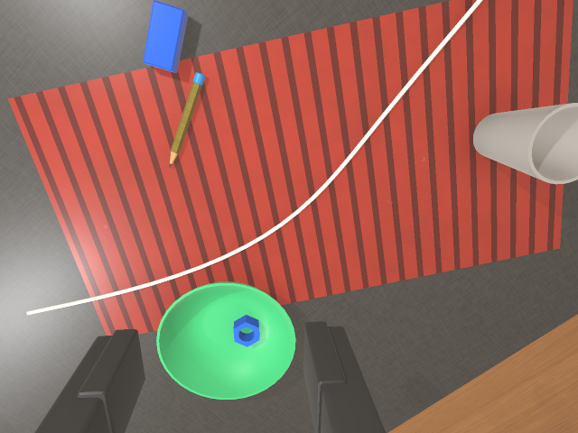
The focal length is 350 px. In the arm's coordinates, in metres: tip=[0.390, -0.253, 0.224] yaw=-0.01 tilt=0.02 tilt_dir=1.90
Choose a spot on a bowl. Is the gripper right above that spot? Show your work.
Bowl: at (213, 347)
Spot straight below the gripper: (244, 184)
Offset right in the picture ≈ -0.048 m
Offset up in the picture ≈ -0.219 m
Picture right, in the arm's axes = (cos(yaw), sin(yaw)) = (cos(-0.01), sin(-0.01)) = (1.000, -0.010)
Picture up, in the arm's axes = (-sin(yaw), cos(yaw)) = (0.010, 1.000)
Move = offset right · picture right + offset up · picture up = -0.048 · (1.000, -0.010) + (-0.219) · (0.010, 1.000) = (-0.050, -0.219) m
New position = tip + move = (0.390, -0.253) + (-0.050, -0.219) = (0.340, -0.472) m
Distance to move = √((-0.050)² + (-0.219)²) = 0.225 m
Lined up (within 0.02 m)? 0.225 ≥ 0.02, so no
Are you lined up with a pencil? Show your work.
Pencil: at (186, 115)
Spot straight below the gripper: (244, 184)
Offset right in the picture ≈ -0.059 m
Offset up in the picture ≈ 0.077 m
Picture right, in the arm's axes = (cos(yaw), sin(yaw)) = (cos(-0.01), sin(-0.01)) = (1.000, -0.010)
Picture up, in the arm's axes = (-sin(yaw), cos(yaw)) = (0.010, 1.000)
Move = offset right · picture right + offset up · picture up = -0.059 · (1.000, -0.010) + 0.077 · (0.010, 1.000) = (-0.058, 0.078) m
New position = tip + move = (0.390, -0.253) + (-0.058, 0.078) = (0.332, -0.175) m
Distance to move = √((-0.058)² + 0.078²) = 0.097 m
Lined up (within 0.02 m)? 0.097 ≥ 0.02, so no
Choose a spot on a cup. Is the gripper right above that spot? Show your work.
Cup: at (554, 144)
Spot straight below the gripper: (244, 184)
Offset right in the picture ≈ 0.314 m
Offset up in the picture ≈ 0.046 m
Picture right, in the arm's axes = (cos(yaw), sin(yaw)) = (cos(-0.01), sin(-0.01)) = (1.000, -0.010)
Picture up, in the arm's axes = (-sin(yaw), cos(yaw)) = (0.010, 1.000)
Move = offset right · picture right + offset up · picture up = 0.314 · (1.000, -0.010) + 0.046 · (0.010, 1.000) = (0.314, 0.043) m
New position = tip + move = (0.390, -0.253) + (0.314, 0.043) = (0.704, -0.210) m
Distance to move = √(0.314² + 0.043²) = 0.317 m
Lined up (within 0.02 m)? 0.317 ≥ 0.02, so no
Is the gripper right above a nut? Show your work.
Nut: at (245, 336)
Spot straight below the gripper: (244, 184)
Offset right in the picture ≈ -0.005 m
Offset up in the picture ≈ -0.199 m
Picture right, in the arm's axes = (cos(yaw), sin(yaw)) = (cos(-0.01), sin(-0.01)) = (1.000, -0.010)
Picture up, in the arm's axes = (-sin(yaw), cos(yaw)) = (0.010, 1.000)
Move = offset right · picture right + offset up · picture up = -0.005 · (1.000, -0.010) + (-0.199) · (0.010, 1.000) = (-0.007, -0.199) m
New position = tip + move = (0.390, -0.253) + (-0.007, -0.199) = (0.383, -0.452) m
Distance to move = √((-0.007)² + (-0.199)²) = 0.199 m
Lined up (within 0.02 m)? 0.199 ≥ 0.02, so no
